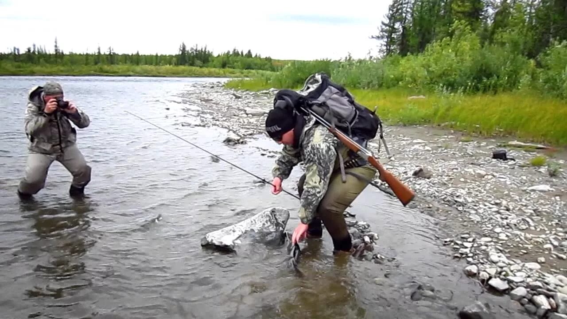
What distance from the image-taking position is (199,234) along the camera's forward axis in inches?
228

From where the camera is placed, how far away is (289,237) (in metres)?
5.70

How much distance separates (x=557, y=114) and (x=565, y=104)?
1.41 metres

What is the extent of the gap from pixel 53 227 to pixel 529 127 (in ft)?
33.6

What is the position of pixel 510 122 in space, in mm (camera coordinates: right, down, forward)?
(5624, -927, 11102)

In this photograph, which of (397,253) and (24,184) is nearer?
(397,253)

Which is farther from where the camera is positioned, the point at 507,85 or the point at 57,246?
the point at 507,85

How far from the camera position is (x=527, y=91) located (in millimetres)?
13703

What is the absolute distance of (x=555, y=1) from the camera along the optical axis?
22469mm

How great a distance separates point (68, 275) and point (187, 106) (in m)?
20.1

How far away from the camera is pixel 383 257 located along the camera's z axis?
517 centimetres

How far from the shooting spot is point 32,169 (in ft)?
21.0

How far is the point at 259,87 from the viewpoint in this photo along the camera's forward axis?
30.4 meters

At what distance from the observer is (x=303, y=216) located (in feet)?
14.3

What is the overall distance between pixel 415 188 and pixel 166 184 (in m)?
4.37

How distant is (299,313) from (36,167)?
4567mm

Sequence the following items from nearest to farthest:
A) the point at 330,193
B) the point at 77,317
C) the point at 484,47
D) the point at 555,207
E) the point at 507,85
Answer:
the point at 77,317 → the point at 330,193 → the point at 555,207 → the point at 507,85 → the point at 484,47

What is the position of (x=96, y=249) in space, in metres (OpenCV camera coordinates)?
(-2.15, 1.04, 5.16)

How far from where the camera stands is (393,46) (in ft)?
179

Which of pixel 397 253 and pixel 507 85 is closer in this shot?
pixel 397 253

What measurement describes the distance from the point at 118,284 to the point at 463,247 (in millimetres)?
3892

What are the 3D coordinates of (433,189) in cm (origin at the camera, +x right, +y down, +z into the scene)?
(247, 49, 737)

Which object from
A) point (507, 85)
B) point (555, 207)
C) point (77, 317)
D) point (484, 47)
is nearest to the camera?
point (77, 317)
